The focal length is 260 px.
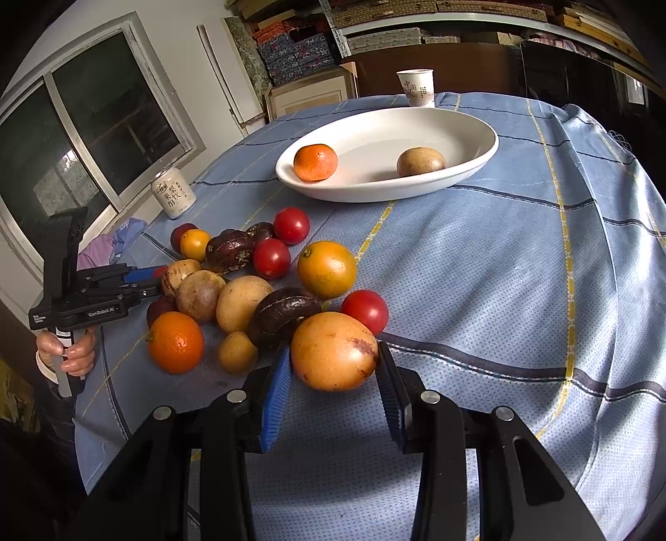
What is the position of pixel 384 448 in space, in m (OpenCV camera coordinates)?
(0.023, 0.077, 0.101)

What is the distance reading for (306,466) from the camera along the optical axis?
102 millimetres

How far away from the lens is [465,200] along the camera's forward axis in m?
0.19

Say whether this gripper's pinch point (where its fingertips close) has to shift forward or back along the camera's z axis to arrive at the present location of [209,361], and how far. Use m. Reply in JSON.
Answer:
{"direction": "forward", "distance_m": 0.036}

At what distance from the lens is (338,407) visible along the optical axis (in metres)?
0.12

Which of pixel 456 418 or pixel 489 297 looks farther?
pixel 489 297

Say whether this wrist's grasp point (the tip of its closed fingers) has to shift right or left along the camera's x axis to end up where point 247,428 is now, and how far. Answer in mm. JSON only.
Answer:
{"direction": "left", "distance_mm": 28}

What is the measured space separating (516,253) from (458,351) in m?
0.09

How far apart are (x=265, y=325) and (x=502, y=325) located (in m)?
0.13

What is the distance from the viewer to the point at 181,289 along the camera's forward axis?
17.5 centimetres

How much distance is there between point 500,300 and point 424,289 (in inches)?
1.96

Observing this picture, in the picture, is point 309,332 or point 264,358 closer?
point 309,332

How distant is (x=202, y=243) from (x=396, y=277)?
7.97 inches

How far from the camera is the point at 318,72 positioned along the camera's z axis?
3.673 feet

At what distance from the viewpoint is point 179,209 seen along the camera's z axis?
386mm

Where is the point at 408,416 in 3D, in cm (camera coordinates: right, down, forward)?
(2.3, 4.1, 7.0)

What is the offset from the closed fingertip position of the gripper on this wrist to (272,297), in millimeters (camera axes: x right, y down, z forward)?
(-35, -29, 7)

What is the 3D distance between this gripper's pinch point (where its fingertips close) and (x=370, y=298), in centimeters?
3.6

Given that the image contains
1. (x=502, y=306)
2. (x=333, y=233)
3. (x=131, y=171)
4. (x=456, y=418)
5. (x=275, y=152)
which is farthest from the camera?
(x=131, y=171)

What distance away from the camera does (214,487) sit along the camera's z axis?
40mm

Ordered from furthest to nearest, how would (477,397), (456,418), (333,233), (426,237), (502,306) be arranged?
(333,233)
(426,237)
(502,306)
(477,397)
(456,418)

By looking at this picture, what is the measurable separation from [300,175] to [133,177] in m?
1.35

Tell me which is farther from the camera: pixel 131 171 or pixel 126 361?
pixel 131 171

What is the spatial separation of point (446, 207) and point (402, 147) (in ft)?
0.46

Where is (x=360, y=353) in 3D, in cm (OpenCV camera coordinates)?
(1.1, 2.8, 10.3)

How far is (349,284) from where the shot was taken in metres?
0.16

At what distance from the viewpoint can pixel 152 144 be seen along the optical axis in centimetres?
100.4
